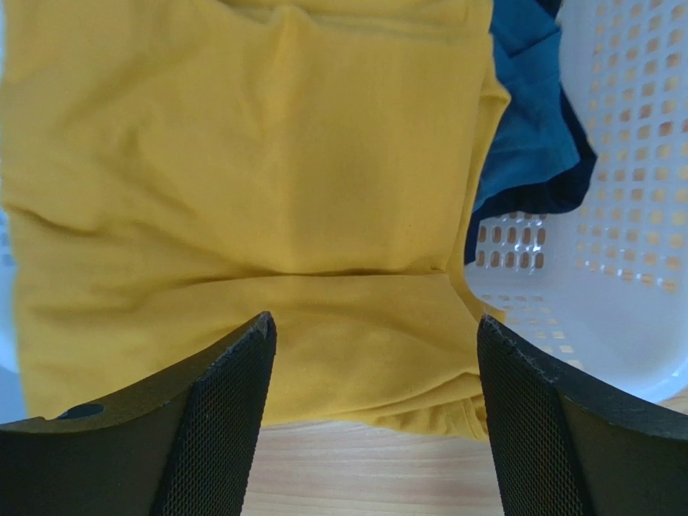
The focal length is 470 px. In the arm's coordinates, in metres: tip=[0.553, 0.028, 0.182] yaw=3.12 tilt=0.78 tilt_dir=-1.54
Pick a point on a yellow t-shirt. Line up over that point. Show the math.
Yellow t-shirt: pixel (235, 183)
Spot straight below the gripper: (383, 294)
Error right in the picture ≈ -0.059 m
Error up in the picture ≈ 0.047 m
Picture right, in the arm's axes = (cos(yaw), sin(yaw)) = (cos(3.12), sin(3.12)) = (-1.000, 0.022)
Picture up, in the arm's axes = (-sin(yaw), cos(yaw)) = (-0.022, -1.000)
Move = error right · picture right + error up · picture up = -0.059 · (-1.000, 0.022) + 0.047 · (-0.022, -1.000) = (0.058, -0.048) m
Target = tip + move = (0.553, 0.028) + (0.058, -0.048) = (0.611, -0.020) m
Distance to move = √(0.058² + (-0.048)²) = 0.075 m
Lined up to begin with (within 0.02 m)? 0.075 ≥ 0.02, so no
